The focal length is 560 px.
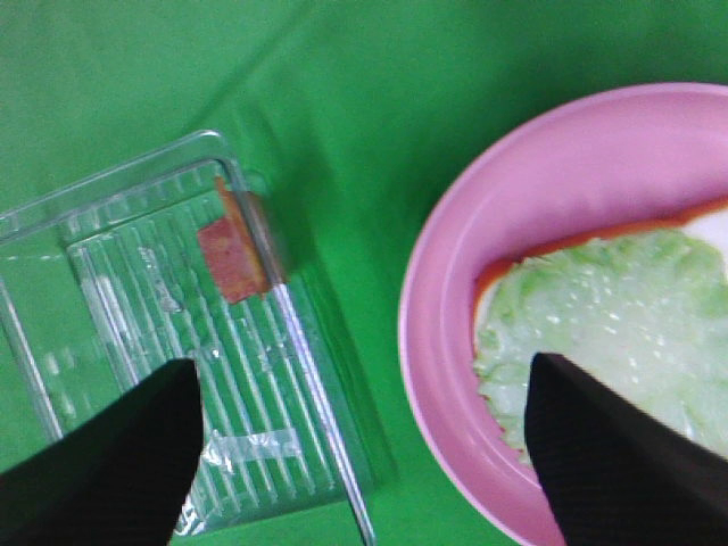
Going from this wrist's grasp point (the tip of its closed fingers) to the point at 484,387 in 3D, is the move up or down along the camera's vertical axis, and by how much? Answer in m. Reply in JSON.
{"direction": "down", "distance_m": 0.030}

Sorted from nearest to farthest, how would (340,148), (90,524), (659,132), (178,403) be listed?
1. (90,524)
2. (178,403)
3. (659,132)
4. (340,148)

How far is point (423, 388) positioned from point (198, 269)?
131 mm

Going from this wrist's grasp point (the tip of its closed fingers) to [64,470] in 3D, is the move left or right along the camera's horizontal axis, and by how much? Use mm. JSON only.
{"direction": "left", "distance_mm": 40}

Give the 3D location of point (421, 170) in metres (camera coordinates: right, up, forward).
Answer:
(0.028, 0.037, 0.267)

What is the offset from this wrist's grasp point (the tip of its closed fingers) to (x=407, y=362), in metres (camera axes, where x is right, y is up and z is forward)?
(0.020, -0.018, 0.126)

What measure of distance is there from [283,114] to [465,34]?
93 mm

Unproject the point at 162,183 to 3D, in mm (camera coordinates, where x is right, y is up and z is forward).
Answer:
(-104, 33, 292)

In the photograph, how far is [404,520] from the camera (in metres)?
0.288

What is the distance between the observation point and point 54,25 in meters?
0.294

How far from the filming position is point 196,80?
0.928ft

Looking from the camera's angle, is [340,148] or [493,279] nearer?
[493,279]

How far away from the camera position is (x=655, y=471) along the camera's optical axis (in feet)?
0.246

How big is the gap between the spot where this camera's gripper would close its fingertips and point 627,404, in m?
0.052

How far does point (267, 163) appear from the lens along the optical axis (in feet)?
0.920

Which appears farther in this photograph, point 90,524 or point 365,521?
point 365,521

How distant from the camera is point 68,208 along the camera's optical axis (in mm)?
304

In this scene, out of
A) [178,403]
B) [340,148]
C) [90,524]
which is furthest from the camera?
[340,148]

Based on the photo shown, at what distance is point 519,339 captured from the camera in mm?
243

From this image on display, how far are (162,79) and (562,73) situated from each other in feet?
0.635

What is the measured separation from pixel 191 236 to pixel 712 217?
9.36 inches

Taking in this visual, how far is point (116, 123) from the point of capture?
29.3 centimetres

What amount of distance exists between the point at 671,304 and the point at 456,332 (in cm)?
8.9

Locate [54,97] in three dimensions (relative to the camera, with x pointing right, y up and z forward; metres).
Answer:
(-0.162, 0.079, 0.298)

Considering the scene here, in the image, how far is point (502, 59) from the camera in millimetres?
255

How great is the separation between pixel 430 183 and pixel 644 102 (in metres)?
0.094

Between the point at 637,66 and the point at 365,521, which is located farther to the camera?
the point at 365,521
